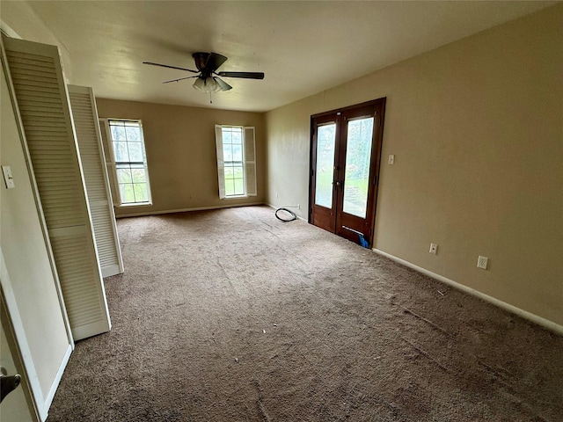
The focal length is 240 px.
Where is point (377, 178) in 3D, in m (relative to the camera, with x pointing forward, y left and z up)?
(3.19, -1.30, 0.45)

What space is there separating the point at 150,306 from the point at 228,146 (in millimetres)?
4668

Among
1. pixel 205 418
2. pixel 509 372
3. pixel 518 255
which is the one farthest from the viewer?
pixel 518 255

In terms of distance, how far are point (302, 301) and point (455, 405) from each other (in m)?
1.24

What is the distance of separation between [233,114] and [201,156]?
1.30m

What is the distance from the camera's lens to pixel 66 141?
1519 millimetres

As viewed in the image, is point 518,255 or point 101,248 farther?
point 101,248

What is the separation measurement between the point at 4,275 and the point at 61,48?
2641 mm

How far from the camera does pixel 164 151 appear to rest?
5.32m

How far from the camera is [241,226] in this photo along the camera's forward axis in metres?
4.62

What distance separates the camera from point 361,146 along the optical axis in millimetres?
3406

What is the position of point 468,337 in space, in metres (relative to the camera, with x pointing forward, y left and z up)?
(1.81, -1.43, -0.97)

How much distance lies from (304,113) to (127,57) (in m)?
2.89

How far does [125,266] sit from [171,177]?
3022mm

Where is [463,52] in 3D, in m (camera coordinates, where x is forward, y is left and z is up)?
(2.20, -1.69, 1.48)

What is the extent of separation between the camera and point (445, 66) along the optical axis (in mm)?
2338

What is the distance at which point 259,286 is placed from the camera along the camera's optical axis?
8.28ft

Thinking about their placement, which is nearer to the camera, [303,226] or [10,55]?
[10,55]

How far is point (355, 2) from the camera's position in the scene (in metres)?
1.72

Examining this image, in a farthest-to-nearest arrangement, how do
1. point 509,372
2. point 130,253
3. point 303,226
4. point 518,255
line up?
point 303,226
point 130,253
point 518,255
point 509,372

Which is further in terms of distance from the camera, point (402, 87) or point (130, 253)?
point (130, 253)

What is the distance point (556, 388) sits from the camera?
1415 millimetres

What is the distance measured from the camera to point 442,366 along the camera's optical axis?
156 centimetres
